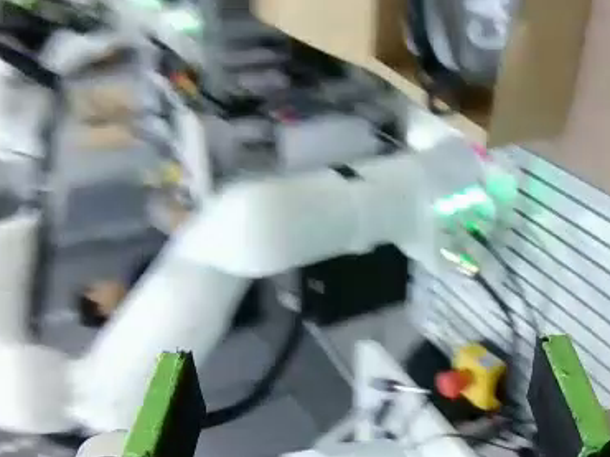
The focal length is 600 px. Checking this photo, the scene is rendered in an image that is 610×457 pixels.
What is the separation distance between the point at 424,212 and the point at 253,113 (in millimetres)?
1643

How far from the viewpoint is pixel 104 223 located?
18.183ft

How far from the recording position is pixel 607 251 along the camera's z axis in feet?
2.08

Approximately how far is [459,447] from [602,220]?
427 mm

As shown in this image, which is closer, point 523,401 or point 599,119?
point 599,119

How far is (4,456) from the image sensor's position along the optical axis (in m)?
3.23

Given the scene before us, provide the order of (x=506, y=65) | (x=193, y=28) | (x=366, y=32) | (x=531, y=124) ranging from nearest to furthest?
(x=506, y=65) < (x=531, y=124) < (x=366, y=32) < (x=193, y=28)

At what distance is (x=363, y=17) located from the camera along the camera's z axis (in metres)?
0.56

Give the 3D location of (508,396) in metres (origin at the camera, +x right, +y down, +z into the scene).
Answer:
(0.308, 0.259, 0.859)

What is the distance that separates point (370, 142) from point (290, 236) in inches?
77.69

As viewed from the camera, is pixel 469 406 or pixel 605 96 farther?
pixel 469 406

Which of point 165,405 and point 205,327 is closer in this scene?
point 165,405

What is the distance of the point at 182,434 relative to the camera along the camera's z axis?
121 mm

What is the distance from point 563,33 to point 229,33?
1883 millimetres

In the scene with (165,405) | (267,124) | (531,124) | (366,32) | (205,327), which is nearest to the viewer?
(165,405)

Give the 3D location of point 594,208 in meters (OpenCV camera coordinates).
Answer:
(0.333, -0.021, 0.640)

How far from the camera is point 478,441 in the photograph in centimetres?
88.8

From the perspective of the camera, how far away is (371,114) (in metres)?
2.58

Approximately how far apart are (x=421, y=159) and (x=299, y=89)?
5.721 ft

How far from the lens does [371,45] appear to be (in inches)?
22.33

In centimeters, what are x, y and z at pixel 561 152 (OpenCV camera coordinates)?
(21.9, -6.4, 48.1)

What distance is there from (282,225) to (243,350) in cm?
330.4

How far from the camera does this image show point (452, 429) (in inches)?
34.42
